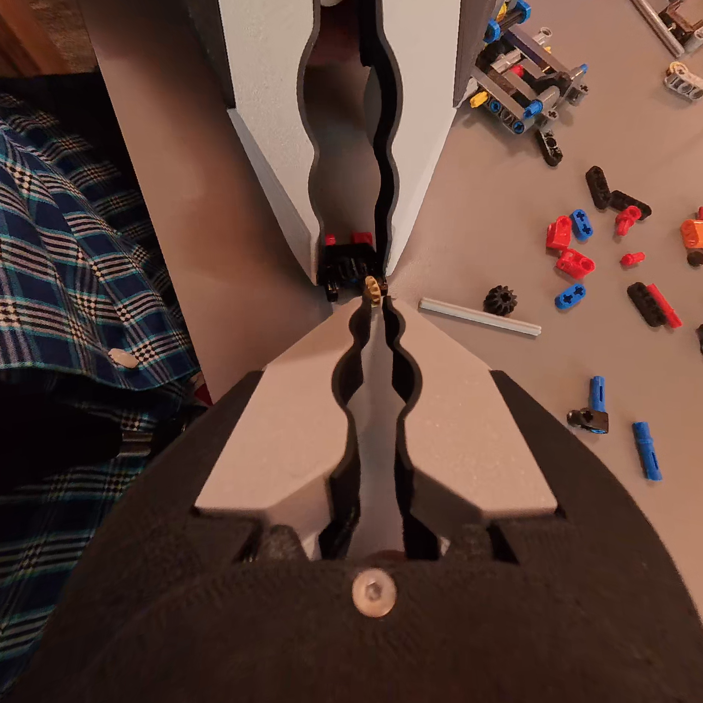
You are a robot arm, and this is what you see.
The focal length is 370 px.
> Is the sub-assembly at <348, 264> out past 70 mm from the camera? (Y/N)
Y.
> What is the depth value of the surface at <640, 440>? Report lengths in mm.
In camera coordinates, the surface at <640, 440> has a depth of 152 mm.
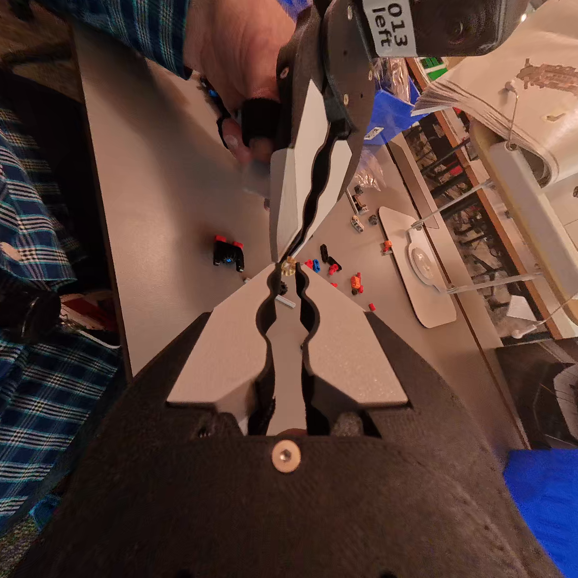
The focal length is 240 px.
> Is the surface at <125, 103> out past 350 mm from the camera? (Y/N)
N.
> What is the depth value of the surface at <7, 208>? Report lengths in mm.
In camera coordinates, the surface at <7, 208> has a depth of 133 mm.
